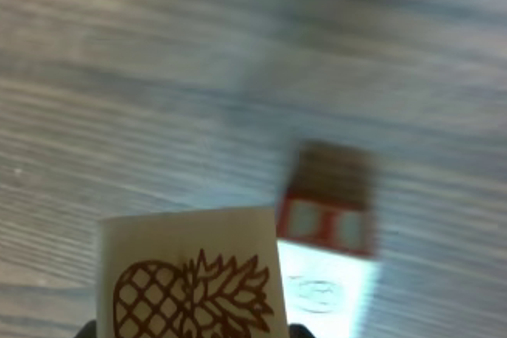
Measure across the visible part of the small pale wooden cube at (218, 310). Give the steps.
True size ≈ 3.0 cm
Edge pixels: (98, 320), (284, 305)
Size in the image = √((284 − 98)² + (320 − 305)²) = 187 px
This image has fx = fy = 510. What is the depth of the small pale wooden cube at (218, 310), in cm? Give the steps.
Distance = focal length × true size ÷ size in the image = 510 × 3.0 ÷ 187 = 8.2 cm
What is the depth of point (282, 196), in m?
0.165
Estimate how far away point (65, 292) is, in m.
0.210
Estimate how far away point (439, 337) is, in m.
0.170
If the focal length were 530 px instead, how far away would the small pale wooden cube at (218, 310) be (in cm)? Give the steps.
Distance = focal length × true size ÷ size in the image = 530 × 3.0 ÷ 187 = 8.5 cm
